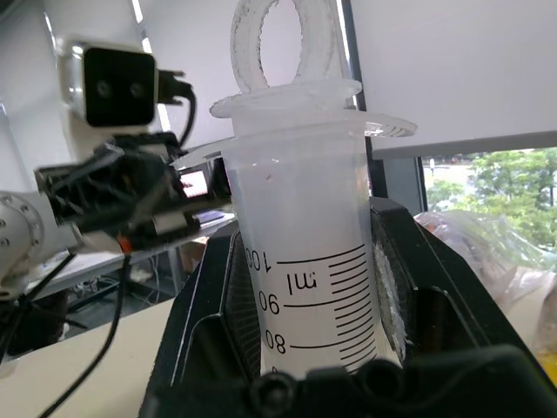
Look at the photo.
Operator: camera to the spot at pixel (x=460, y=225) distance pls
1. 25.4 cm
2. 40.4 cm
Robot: 2
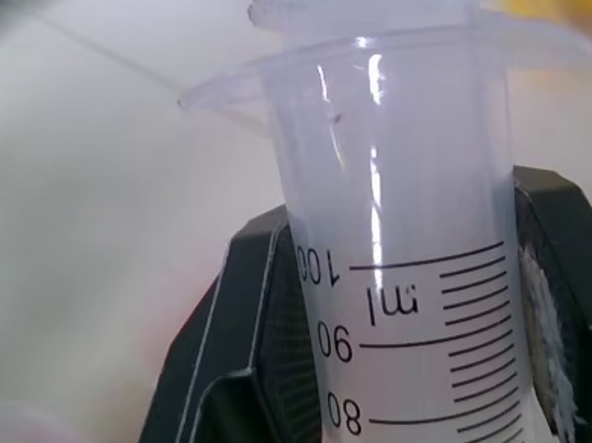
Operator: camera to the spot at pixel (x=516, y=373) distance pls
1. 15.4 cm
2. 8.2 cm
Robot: 2
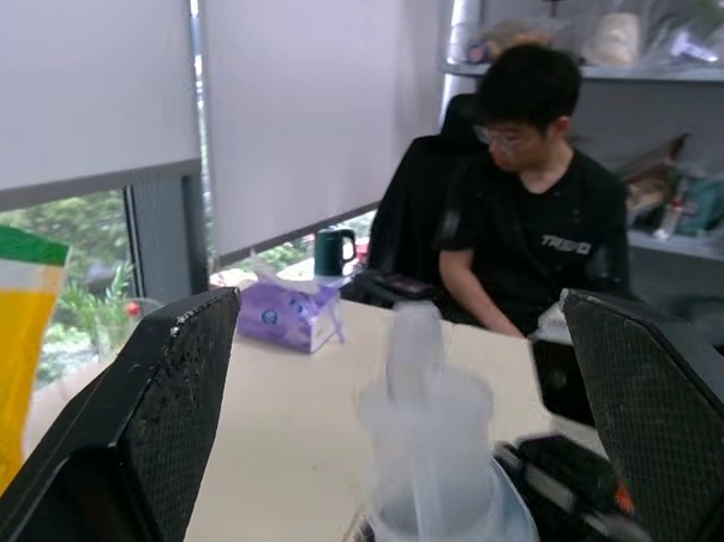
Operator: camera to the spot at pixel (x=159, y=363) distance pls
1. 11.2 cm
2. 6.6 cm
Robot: 2
